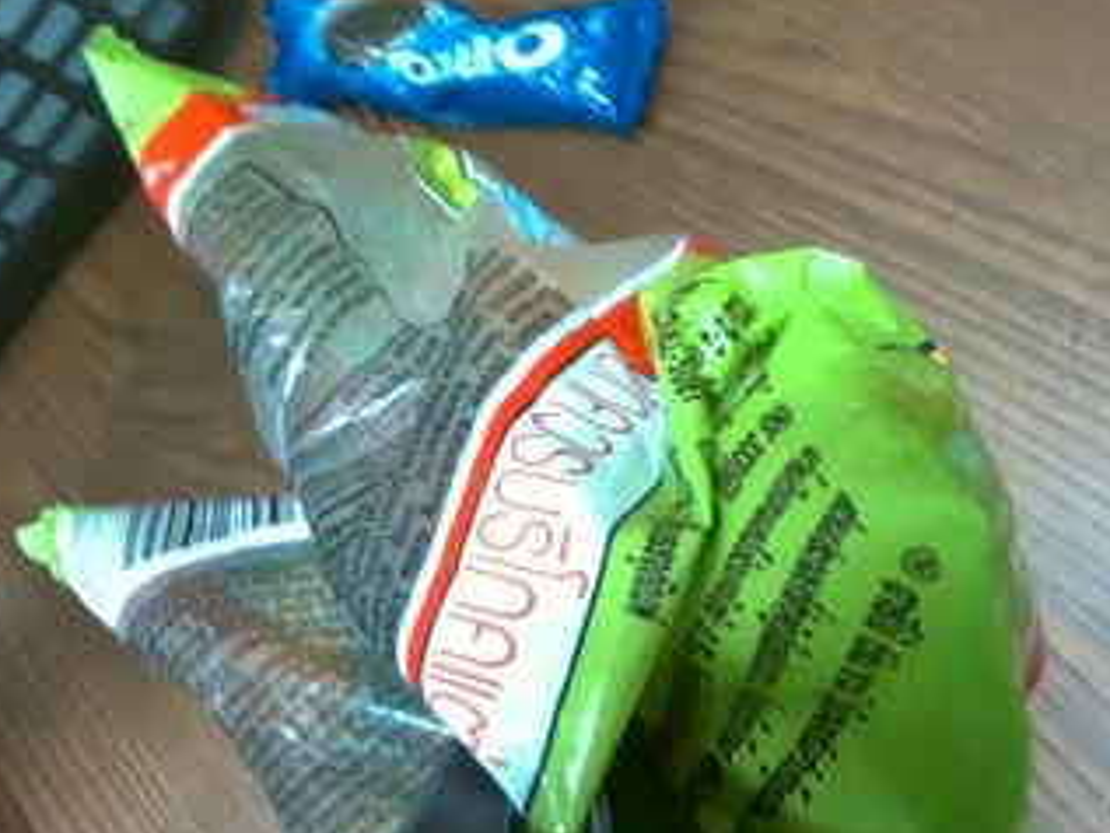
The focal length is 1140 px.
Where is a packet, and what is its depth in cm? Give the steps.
Pixel: (407, 57)
Edges: (466, 122), (467, 10)
Apparent span = sqrt((467 - 466)**2 + (122 - 10)**2) = 112 px
True span ~ 4.7 cm
Distance = focal length * true span / apparent span = 1140 * 4.7 / 112 = 47.8 cm
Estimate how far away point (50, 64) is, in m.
0.493
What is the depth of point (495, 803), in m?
0.072
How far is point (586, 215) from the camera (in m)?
0.470
